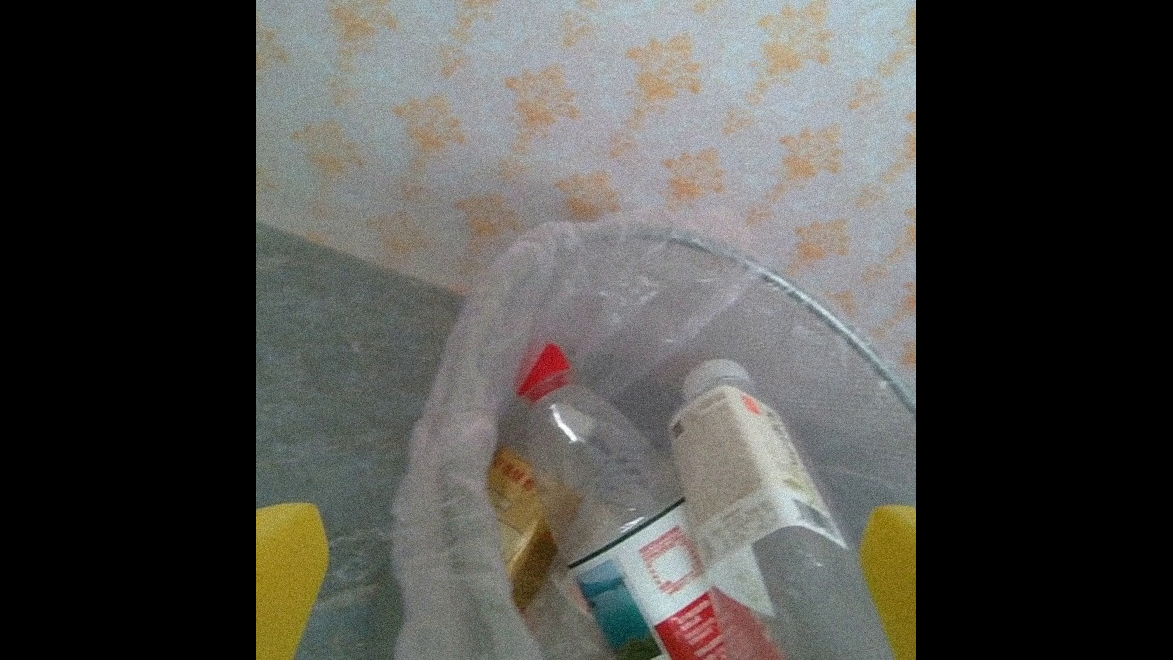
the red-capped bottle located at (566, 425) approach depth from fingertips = 14.9 centimeters
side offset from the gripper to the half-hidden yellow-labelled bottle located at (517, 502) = 4.6 centimeters left
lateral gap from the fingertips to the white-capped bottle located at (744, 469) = 6.5 centimeters right
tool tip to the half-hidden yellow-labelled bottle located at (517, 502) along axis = 18.4 centimeters
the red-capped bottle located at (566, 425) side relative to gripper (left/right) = left
